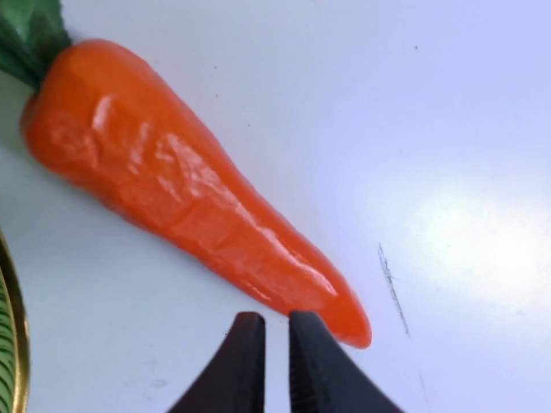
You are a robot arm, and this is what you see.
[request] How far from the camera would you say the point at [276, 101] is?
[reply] 188 millimeters
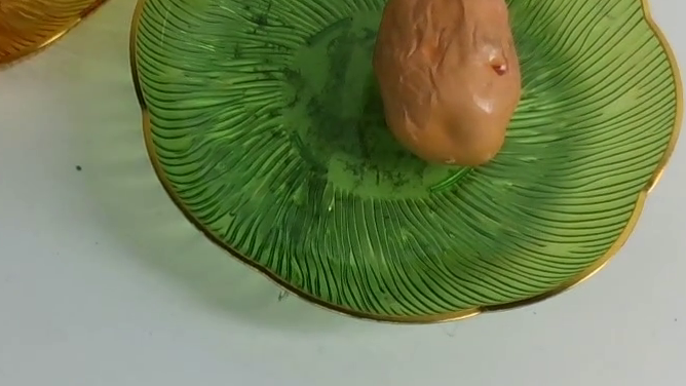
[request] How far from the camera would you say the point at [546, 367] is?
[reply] 436 millimeters
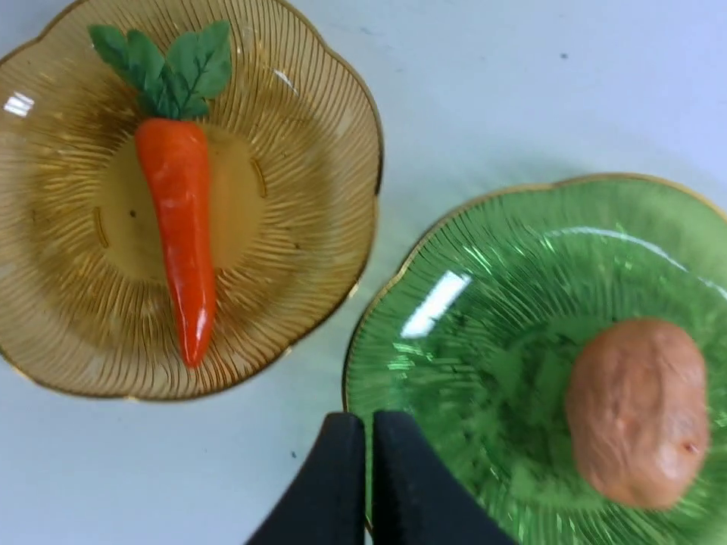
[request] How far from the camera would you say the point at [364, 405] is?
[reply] 342 millimeters
